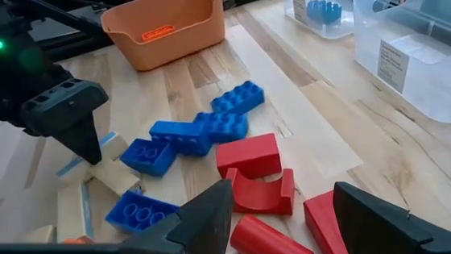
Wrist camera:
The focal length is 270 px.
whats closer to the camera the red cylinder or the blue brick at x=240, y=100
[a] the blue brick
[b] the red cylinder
[b]
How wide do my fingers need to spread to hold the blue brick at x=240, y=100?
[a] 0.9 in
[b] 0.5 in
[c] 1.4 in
[c]
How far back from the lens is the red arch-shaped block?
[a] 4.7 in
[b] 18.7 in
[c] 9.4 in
[c]
